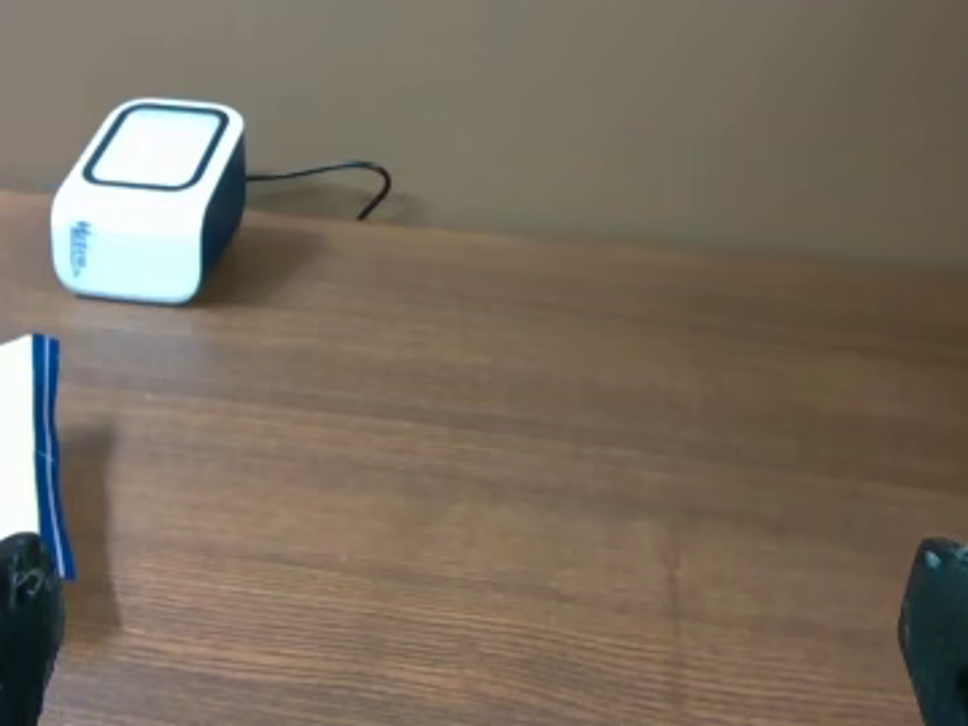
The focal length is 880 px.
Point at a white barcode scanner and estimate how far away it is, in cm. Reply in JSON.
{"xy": [152, 192], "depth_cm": 50.0}
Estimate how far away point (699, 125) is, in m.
0.596
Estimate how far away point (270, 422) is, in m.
0.415
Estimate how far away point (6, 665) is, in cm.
8.4
